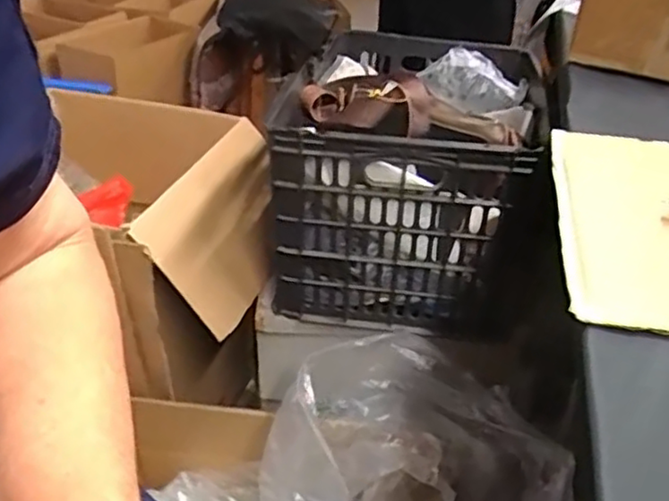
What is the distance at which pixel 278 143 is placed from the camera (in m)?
0.78

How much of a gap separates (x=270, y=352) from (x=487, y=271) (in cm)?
34.1

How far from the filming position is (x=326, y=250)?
2.793ft

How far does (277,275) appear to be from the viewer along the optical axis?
0.90m

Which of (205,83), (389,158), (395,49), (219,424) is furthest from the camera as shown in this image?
(205,83)

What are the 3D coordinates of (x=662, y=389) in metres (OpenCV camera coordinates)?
(0.182, 0.077, 0.366)

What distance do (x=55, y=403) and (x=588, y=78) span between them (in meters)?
0.78

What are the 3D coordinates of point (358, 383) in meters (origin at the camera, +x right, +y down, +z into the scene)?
(0.032, 0.177, 0.884)

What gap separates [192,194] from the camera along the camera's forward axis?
1006mm

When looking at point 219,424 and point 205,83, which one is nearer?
point 219,424

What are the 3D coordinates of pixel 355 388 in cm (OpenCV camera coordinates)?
(2.9, 18.4, 88.8)

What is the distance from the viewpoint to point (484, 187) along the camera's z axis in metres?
0.77

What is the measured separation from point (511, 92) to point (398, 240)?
0.38 m

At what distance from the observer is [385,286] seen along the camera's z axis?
87.6 cm

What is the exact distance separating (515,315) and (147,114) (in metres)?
0.71

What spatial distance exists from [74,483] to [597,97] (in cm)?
76.1

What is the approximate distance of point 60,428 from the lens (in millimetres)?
257

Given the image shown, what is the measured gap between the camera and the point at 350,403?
2.928ft

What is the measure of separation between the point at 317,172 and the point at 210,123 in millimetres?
413

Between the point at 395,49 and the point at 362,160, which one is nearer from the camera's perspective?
the point at 362,160

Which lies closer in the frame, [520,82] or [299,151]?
[299,151]

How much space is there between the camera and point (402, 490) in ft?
2.62

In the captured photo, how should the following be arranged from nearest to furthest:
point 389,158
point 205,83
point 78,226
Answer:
point 78,226, point 389,158, point 205,83
